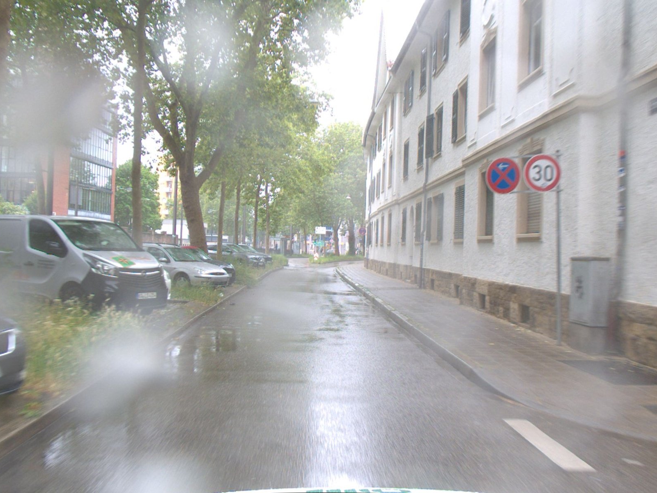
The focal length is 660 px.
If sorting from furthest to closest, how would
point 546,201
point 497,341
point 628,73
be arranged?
1. point 546,201
2. point 497,341
3. point 628,73

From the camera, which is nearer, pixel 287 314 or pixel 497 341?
pixel 497 341

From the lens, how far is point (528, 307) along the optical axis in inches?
522

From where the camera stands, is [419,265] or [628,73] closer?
[628,73]

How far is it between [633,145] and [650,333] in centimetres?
261

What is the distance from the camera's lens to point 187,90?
24656mm

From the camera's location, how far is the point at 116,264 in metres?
12.2

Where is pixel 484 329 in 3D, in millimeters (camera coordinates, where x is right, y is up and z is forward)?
(2712, -1368, 11534)

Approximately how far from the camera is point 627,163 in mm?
9679

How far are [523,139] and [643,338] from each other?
18.3 ft

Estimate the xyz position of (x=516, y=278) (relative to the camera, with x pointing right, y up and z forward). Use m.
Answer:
(3.90, -0.64, 13.78)

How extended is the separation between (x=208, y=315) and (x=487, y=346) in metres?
6.42

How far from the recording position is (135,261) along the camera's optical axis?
12.4 m

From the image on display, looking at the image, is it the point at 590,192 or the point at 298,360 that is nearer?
the point at 298,360

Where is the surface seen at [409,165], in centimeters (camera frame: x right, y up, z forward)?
(373, 356, 3055)

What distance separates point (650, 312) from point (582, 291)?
1372mm

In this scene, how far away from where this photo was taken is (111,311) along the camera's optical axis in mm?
9186

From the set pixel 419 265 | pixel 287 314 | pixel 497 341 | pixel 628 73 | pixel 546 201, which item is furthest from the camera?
pixel 419 265

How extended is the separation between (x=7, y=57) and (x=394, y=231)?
26073mm

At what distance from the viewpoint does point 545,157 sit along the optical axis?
10.7 metres

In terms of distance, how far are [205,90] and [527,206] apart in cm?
1441

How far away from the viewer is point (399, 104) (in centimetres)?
3386

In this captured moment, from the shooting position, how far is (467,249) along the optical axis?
1793 centimetres
